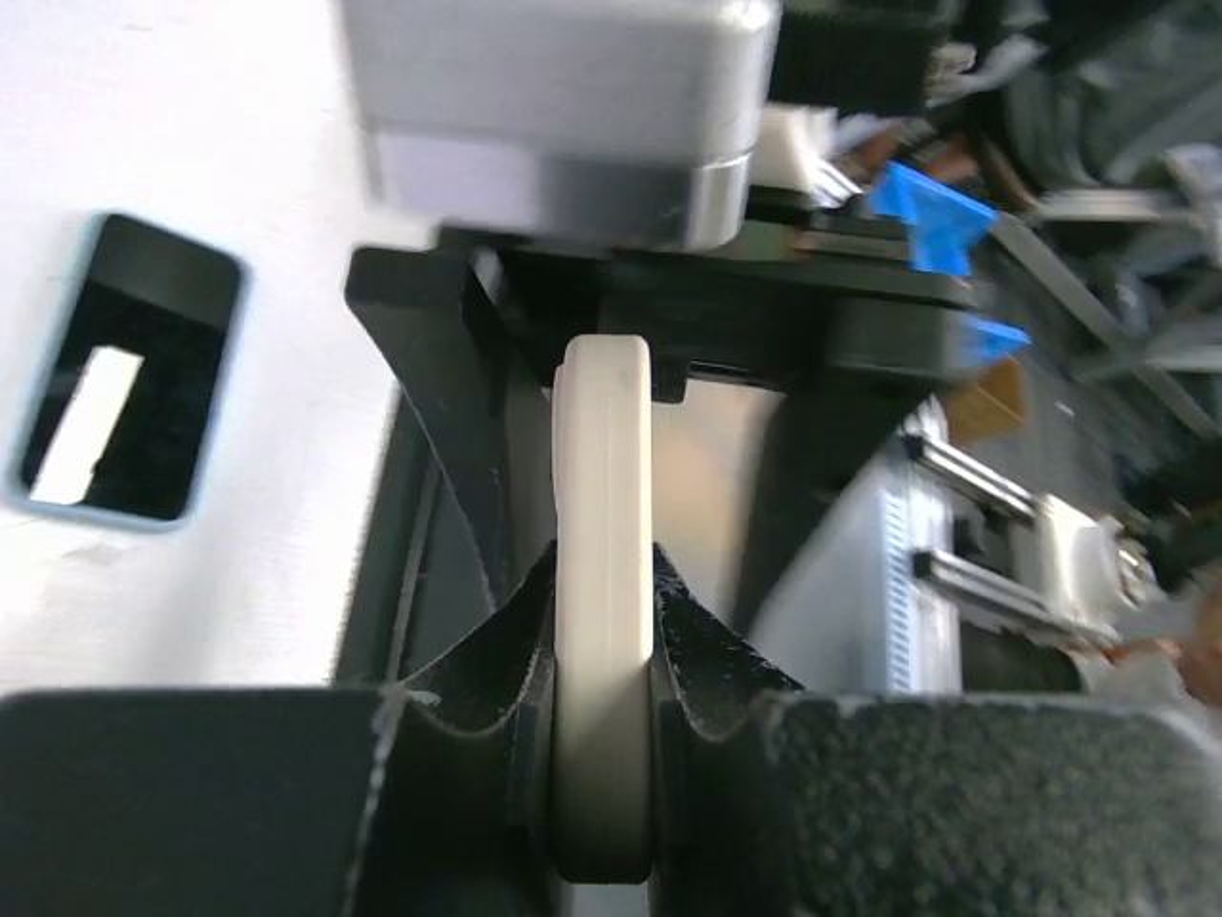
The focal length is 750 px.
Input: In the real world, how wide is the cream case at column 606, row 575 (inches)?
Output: About 0.5 inches.
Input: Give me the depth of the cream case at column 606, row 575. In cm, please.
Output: About 9.4 centimeters.
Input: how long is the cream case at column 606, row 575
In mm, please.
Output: About 67 millimeters.
